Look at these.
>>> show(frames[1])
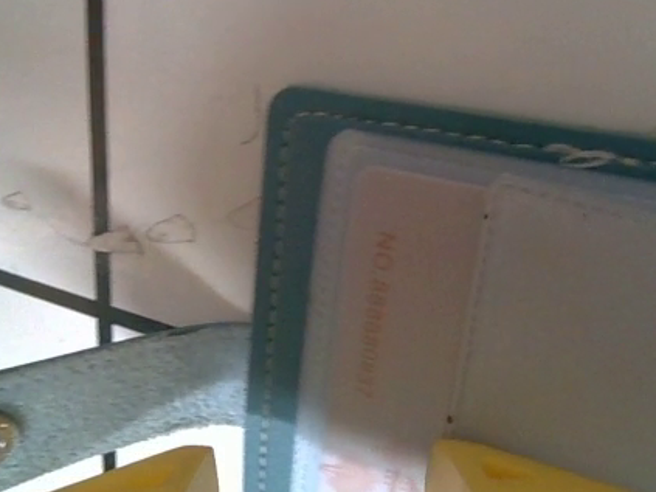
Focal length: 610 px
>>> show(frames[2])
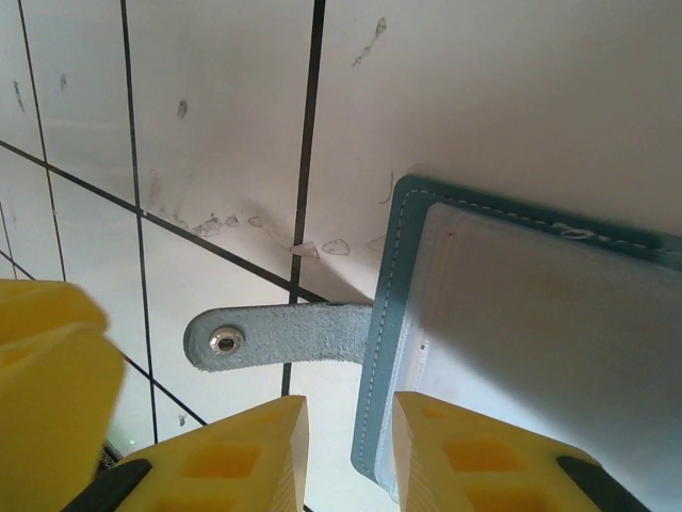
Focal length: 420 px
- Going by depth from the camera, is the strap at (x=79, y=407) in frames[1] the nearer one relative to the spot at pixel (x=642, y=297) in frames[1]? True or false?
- false
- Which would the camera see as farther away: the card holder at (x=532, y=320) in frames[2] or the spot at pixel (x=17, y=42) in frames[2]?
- the spot at pixel (x=17, y=42) in frames[2]
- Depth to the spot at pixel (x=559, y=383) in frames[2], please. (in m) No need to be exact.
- 0.09 m
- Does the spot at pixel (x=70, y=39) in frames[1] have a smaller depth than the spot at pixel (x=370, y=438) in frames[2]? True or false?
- true
